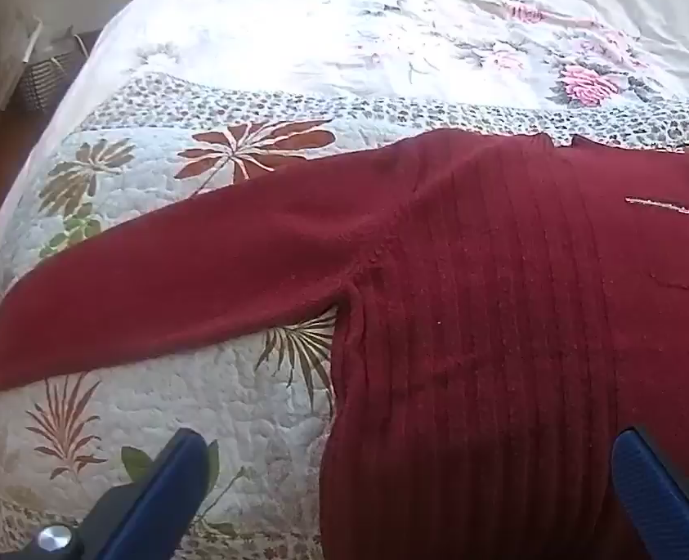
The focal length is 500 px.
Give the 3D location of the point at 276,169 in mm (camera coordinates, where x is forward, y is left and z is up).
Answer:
(506, 71, 113)

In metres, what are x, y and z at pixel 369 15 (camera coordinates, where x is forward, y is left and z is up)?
(1.075, -0.043, 0.629)

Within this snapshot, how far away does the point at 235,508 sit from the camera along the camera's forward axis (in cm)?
39.6

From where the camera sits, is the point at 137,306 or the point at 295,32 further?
the point at 295,32

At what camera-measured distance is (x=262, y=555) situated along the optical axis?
0.40m

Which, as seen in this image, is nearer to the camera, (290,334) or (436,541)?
(436,541)

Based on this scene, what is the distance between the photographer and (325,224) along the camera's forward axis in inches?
18.63

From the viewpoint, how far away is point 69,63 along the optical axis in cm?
195.0

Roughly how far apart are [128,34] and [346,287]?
3.727 feet

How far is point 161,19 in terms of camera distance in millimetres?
1171

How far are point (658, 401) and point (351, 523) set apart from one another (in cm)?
27.1

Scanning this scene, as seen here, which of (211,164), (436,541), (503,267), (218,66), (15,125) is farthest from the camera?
(15,125)

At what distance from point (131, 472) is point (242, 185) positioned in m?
0.29

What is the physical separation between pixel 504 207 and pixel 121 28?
4.016 feet

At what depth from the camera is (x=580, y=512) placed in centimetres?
33.6

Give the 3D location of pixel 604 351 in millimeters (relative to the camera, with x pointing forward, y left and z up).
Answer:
(371, -213, -60)

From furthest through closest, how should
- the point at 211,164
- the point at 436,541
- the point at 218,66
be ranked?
the point at 218,66 > the point at 211,164 > the point at 436,541

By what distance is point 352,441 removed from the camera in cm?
36.7

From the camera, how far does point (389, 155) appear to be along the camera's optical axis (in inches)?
20.24

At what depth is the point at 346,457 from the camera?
14.28 inches

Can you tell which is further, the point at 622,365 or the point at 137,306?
the point at 137,306

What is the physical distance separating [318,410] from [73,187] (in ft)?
1.22

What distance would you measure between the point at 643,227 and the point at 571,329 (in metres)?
0.15
